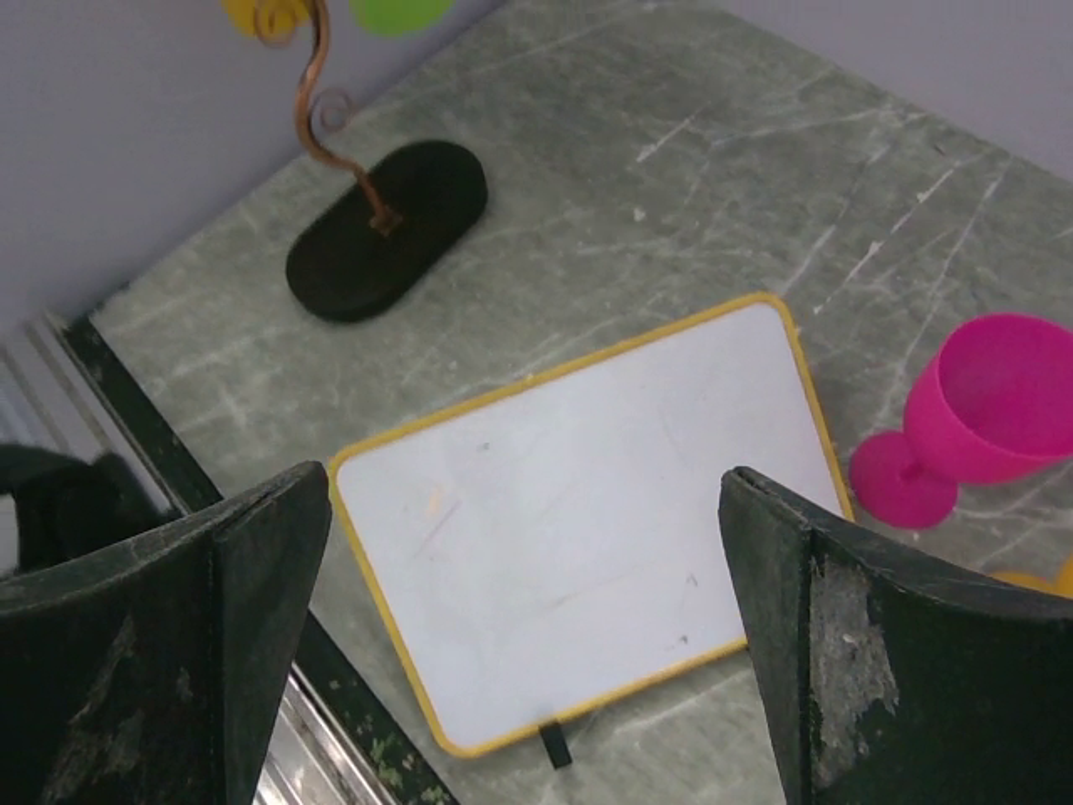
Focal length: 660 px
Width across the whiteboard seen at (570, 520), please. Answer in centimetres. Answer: About 21.1cm.
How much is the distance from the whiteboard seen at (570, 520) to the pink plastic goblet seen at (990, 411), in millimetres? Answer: About 261mm.
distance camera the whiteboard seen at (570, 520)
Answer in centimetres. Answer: About 40.4cm.
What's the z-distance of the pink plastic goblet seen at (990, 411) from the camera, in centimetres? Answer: About 39.4cm.
